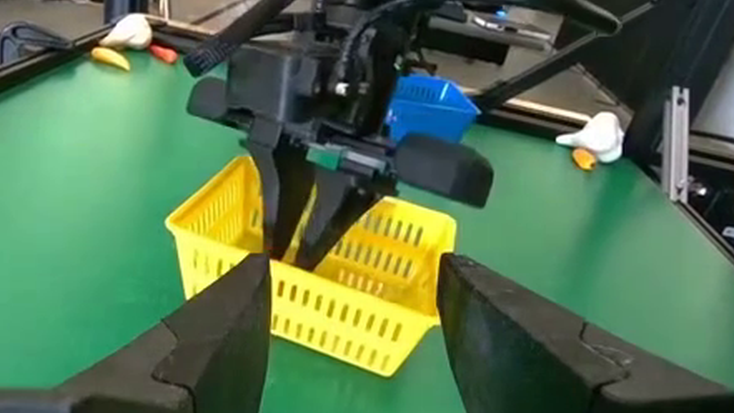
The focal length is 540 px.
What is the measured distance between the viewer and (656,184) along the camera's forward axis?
0.733m

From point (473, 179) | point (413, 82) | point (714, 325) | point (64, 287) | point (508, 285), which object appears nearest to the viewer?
point (508, 285)

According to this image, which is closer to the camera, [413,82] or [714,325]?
[714,325]

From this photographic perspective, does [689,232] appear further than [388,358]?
Yes

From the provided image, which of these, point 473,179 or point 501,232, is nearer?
point 473,179

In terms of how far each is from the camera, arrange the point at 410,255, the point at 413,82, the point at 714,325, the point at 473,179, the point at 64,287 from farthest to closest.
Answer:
the point at 413,82 > the point at 714,325 > the point at 410,255 > the point at 64,287 > the point at 473,179

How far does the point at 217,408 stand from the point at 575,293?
1.396 feet

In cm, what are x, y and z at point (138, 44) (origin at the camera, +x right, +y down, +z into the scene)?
(-31.0, -22.1, 69.3)

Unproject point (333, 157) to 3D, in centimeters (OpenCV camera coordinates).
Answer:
(-1.8, -2.6, 28.1)

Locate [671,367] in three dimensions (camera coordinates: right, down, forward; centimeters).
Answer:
(3.5, 1.9, 6.7)

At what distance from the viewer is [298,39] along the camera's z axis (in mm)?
250

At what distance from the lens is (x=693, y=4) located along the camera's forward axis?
689 millimetres

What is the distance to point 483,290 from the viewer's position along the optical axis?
0.089 metres

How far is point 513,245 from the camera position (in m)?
0.495

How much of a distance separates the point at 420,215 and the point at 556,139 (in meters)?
0.493

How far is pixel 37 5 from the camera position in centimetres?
331.4

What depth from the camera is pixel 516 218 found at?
0.544 m

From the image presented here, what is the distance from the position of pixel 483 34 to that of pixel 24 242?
1.086 metres

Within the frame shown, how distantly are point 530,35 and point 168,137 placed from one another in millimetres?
997

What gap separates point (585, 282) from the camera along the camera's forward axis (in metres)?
0.471

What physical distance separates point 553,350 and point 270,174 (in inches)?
9.86

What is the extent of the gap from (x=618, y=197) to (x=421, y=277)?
15.49 inches

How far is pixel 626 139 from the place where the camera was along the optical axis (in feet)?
2.539
